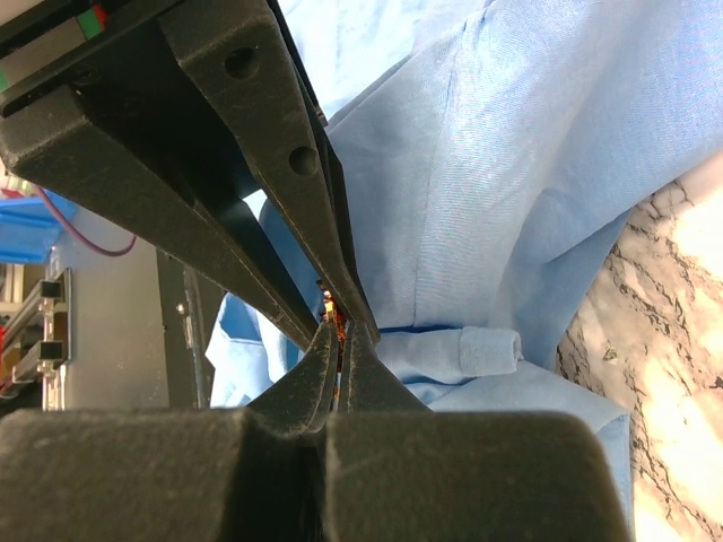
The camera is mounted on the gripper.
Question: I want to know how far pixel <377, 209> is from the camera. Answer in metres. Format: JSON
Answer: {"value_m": 0.174}

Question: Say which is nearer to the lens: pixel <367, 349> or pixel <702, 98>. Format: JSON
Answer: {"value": "pixel <367, 349>"}

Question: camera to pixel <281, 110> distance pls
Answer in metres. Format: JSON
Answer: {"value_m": 0.108}

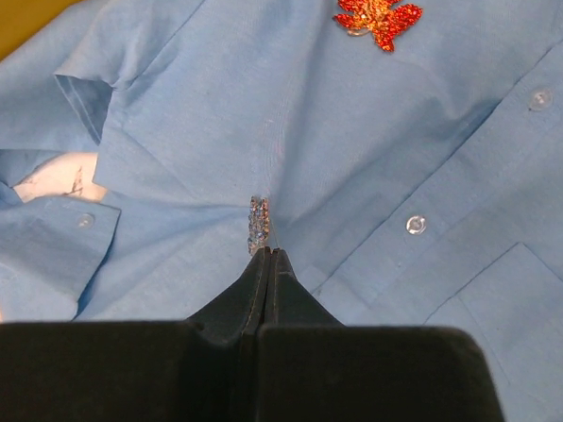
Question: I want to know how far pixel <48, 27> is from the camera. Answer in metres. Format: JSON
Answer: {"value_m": 0.185}

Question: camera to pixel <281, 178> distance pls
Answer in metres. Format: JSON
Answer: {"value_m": 0.213}

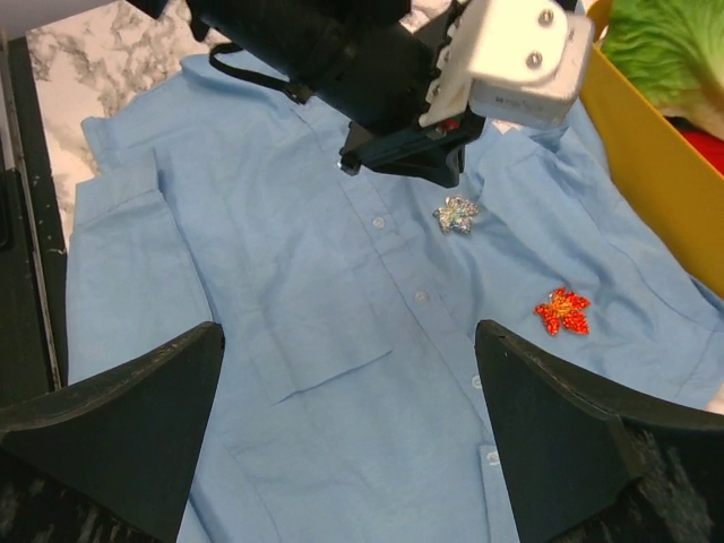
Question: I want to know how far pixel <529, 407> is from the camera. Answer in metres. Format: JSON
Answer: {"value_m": 0.101}

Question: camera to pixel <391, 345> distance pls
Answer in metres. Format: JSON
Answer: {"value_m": 0.388}

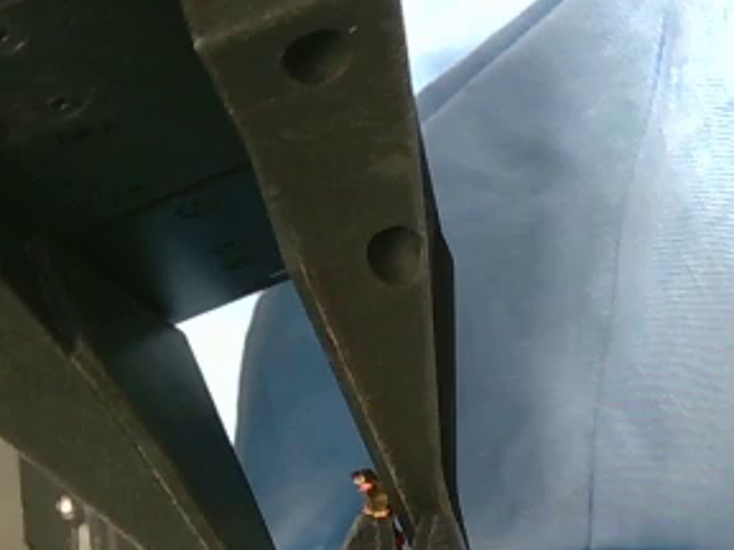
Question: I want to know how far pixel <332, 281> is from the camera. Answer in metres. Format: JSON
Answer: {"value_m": 0.132}

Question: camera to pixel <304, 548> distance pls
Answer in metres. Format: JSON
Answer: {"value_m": 0.188}

